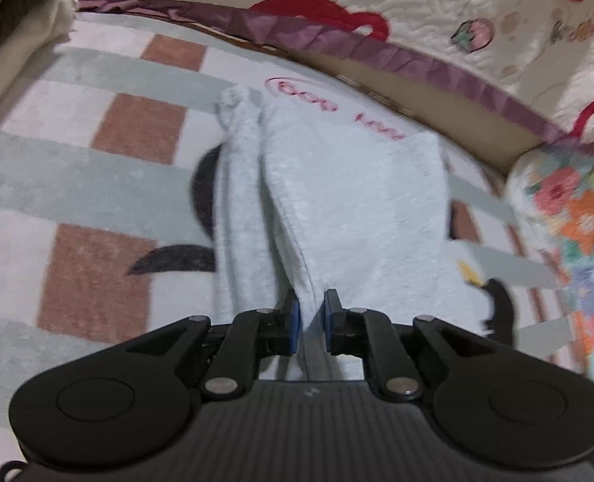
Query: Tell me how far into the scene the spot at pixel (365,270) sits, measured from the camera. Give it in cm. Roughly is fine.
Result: Roughly 21cm.
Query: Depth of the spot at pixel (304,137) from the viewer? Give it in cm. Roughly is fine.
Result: Estimated at 23cm.
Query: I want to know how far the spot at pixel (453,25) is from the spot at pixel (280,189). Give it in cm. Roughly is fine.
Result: About 41cm apart.
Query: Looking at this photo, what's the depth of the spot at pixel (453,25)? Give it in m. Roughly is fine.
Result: About 0.34m from the camera.
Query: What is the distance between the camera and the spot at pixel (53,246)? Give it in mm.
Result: Maybe 146mm.
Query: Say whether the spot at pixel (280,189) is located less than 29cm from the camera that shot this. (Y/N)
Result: Y.
